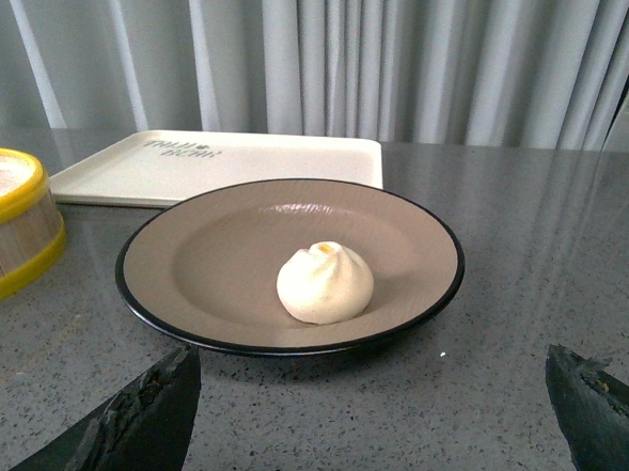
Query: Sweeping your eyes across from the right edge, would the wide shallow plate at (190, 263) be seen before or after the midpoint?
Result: After
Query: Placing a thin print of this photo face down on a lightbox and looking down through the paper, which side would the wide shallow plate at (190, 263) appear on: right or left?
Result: Right
